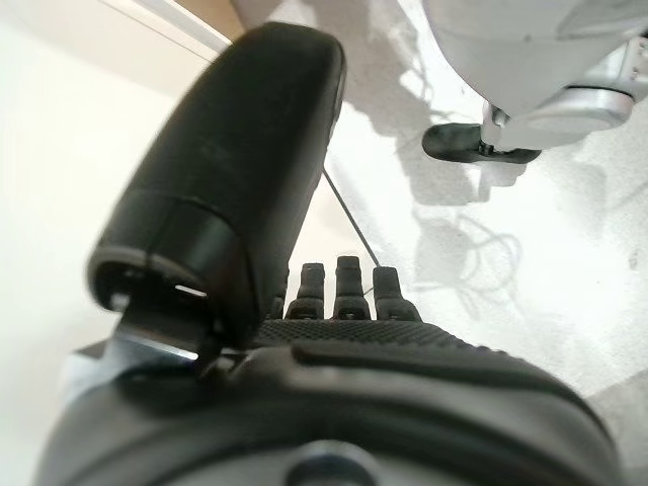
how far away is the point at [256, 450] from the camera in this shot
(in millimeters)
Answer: Estimated at 49mm.
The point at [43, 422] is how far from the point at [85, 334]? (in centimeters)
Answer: Best guess: 5.1cm.
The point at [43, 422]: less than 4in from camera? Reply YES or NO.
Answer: NO.
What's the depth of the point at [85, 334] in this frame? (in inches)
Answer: The camera is 7.6in from the point at [85, 334].
